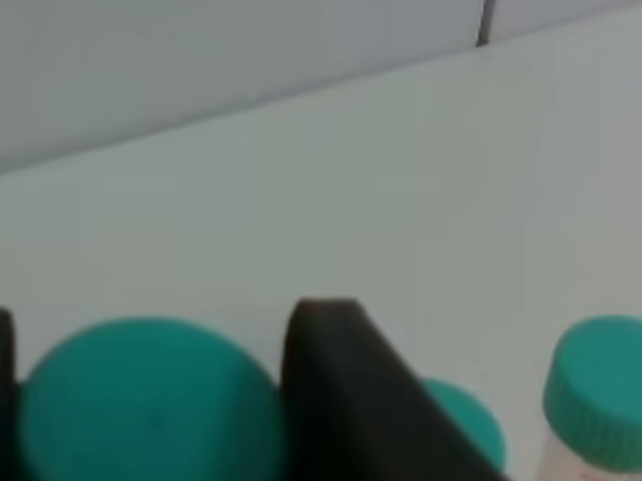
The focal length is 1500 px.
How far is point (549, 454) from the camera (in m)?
0.218
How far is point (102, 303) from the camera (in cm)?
37.0
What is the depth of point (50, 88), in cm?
41.1
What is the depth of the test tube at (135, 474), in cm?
10.2
